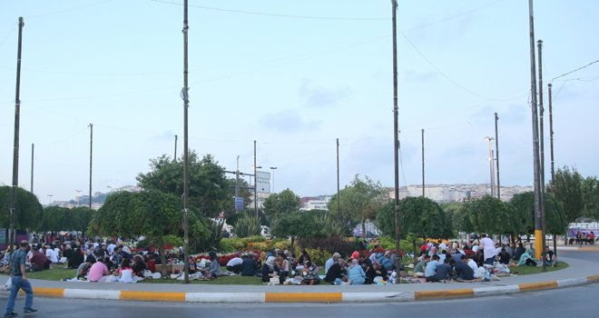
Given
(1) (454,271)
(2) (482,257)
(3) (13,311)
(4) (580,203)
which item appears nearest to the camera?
(3) (13,311)

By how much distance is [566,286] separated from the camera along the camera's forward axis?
1983 centimetres

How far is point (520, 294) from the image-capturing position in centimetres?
1745

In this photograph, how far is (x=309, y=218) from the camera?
2383 centimetres

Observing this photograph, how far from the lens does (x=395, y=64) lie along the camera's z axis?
65.1 ft

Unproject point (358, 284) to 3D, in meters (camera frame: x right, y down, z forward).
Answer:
(1.85, 3.90, 19.11)

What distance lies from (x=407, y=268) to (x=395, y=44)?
10149 millimetres

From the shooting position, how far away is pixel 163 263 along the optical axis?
21047 mm

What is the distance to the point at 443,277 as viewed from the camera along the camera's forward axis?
64.0 feet

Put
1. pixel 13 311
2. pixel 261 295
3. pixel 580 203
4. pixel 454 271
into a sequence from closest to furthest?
pixel 13 311 < pixel 261 295 < pixel 454 271 < pixel 580 203

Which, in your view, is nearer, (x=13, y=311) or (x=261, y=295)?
(x=13, y=311)

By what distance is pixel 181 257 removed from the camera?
89.2ft

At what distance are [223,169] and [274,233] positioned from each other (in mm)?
32076

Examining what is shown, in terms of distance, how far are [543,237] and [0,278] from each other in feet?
65.5

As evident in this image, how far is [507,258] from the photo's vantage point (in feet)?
85.7

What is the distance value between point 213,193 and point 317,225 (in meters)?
31.4

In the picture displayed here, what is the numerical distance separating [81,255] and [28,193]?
1669cm

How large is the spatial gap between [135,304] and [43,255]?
12.0m

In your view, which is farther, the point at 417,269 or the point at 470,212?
the point at 470,212

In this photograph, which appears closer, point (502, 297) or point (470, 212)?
point (502, 297)

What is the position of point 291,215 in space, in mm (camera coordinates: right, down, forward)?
(-296, 2177, 23625)

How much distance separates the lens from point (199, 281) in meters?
20.0

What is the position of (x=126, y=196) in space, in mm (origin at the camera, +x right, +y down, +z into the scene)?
(-5801, 1264, 20656)
